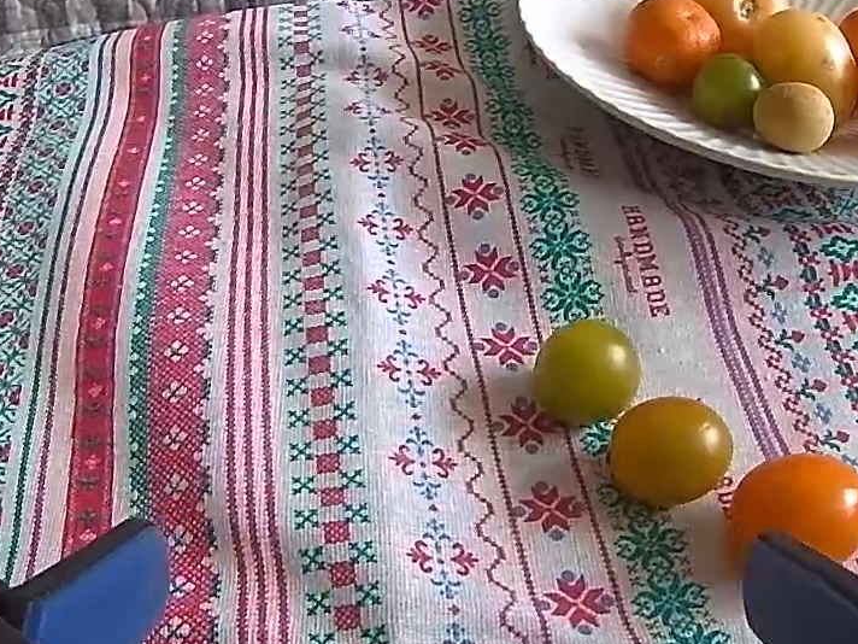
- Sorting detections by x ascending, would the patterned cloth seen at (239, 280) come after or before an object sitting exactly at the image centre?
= before
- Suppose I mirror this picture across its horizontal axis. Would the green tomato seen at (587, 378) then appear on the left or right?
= right
